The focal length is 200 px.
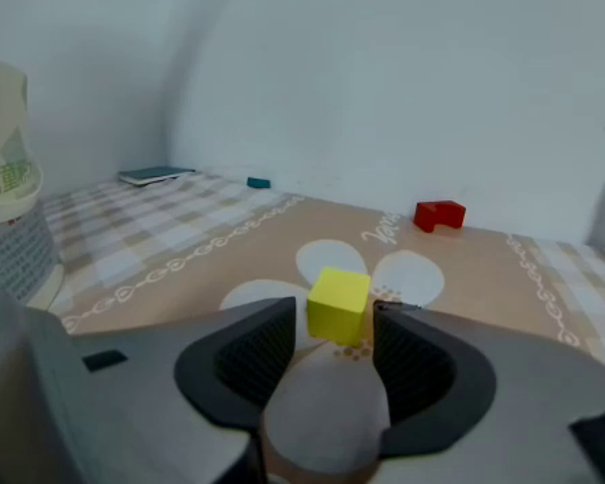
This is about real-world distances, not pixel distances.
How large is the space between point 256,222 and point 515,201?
1.236 feet

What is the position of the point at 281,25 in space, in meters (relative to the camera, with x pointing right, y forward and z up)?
(-0.056, 0.252, 0.386)

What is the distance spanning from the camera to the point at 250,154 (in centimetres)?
40.7

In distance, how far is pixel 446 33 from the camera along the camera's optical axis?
0.491 feet

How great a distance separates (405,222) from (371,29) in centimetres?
30.4

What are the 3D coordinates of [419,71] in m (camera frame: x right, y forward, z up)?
(0.161, 0.198, 0.237)

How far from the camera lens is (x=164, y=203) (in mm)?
324

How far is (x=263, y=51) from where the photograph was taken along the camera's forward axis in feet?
0.96

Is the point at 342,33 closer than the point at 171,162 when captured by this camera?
Yes

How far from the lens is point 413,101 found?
0.22m

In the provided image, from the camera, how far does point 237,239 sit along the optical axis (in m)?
0.24

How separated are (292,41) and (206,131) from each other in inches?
11.93

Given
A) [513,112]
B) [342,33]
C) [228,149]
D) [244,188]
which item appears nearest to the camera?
[513,112]

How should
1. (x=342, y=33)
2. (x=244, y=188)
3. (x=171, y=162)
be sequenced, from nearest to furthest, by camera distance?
1. (x=342, y=33)
2. (x=244, y=188)
3. (x=171, y=162)

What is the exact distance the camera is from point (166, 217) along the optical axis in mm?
281

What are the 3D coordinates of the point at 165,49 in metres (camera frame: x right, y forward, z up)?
(-0.461, 0.421, 0.559)

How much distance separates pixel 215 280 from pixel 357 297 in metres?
0.12

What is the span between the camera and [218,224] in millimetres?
265

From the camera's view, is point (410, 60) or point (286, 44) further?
point (286, 44)

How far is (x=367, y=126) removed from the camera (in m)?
0.27

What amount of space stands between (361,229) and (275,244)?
0.11 metres

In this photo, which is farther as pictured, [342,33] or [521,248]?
[342,33]

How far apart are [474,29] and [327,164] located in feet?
1.04
